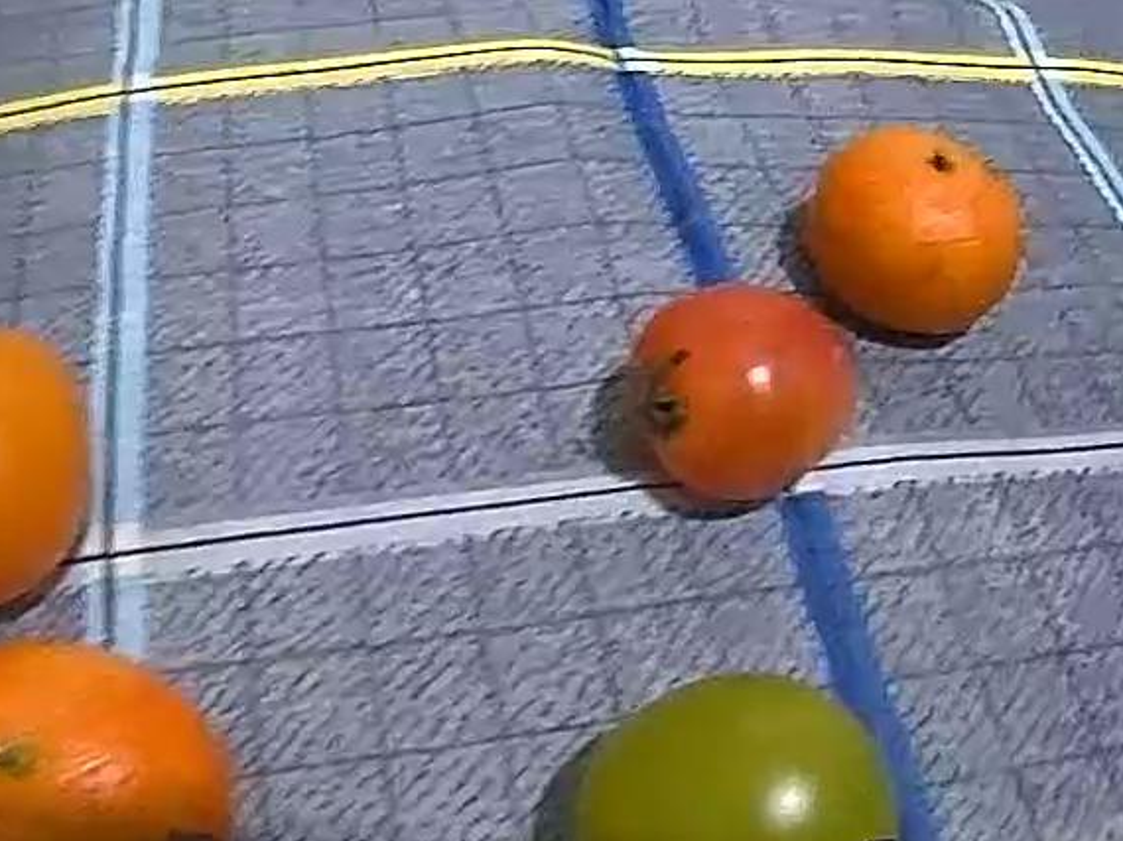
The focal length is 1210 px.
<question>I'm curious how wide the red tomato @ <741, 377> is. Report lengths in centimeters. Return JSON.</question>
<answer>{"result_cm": 3.2}</answer>
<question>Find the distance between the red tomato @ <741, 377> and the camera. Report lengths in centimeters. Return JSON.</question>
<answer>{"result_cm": 16.4}</answer>
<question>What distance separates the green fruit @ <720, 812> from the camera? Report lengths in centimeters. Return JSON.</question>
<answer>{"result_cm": 12.4}</answer>
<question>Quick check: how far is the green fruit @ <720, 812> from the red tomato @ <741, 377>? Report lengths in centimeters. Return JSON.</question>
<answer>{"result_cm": 6.6}</answer>
